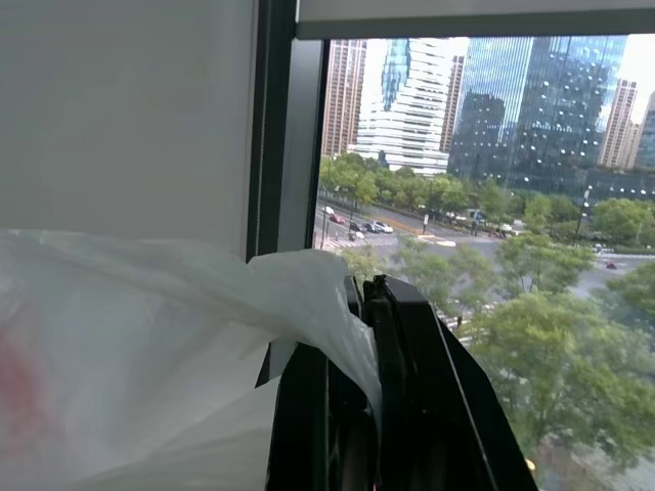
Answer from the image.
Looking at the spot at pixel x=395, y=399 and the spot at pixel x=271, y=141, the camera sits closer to the spot at pixel x=395, y=399.
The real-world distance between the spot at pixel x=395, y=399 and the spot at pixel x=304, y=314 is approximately 0.9in.
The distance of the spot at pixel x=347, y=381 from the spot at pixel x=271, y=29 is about 28.7in.
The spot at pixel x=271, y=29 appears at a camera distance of 26.6in.
